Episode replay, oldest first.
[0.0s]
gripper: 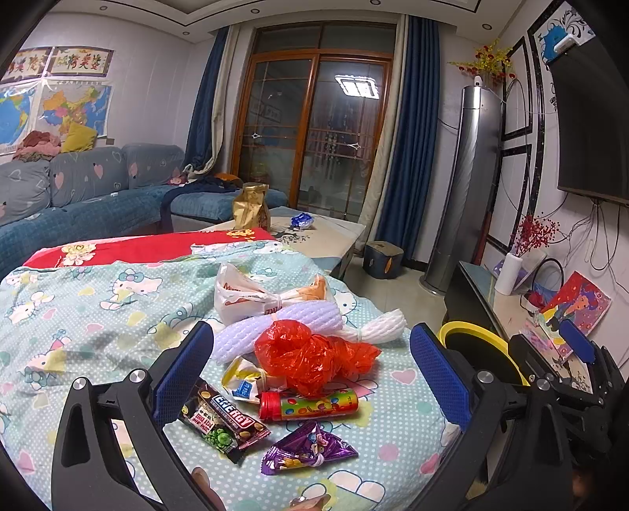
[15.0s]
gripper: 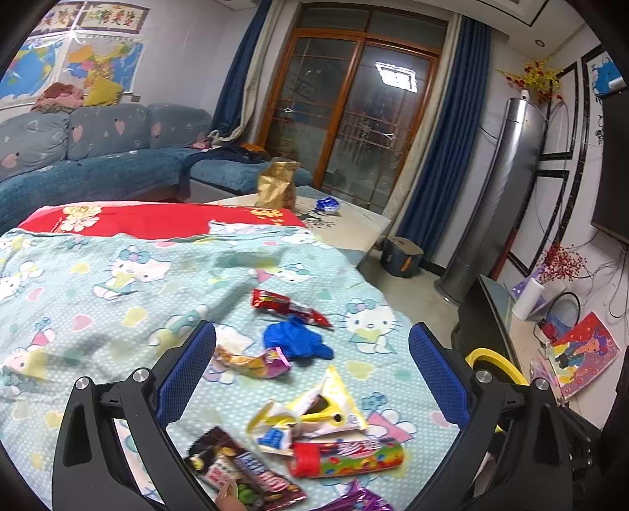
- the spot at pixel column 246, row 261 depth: 36 cm
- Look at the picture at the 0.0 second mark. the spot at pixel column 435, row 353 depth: 8 cm
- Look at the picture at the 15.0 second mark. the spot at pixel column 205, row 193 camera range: 174 cm
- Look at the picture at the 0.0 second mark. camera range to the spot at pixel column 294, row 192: 259 cm
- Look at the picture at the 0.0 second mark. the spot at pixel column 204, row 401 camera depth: 17 cm
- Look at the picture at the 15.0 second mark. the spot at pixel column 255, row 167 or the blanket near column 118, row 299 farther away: The spot at pixel column 255, row 167
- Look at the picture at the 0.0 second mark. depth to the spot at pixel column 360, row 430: 19 cm
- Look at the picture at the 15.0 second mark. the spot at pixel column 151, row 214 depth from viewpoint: 45 cm
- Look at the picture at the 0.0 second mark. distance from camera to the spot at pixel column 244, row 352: 22 cm
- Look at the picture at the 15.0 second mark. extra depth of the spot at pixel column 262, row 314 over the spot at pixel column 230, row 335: 4 cm
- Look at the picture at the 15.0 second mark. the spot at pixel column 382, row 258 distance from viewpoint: 197 cm
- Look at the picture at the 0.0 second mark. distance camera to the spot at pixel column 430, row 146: 178 cm
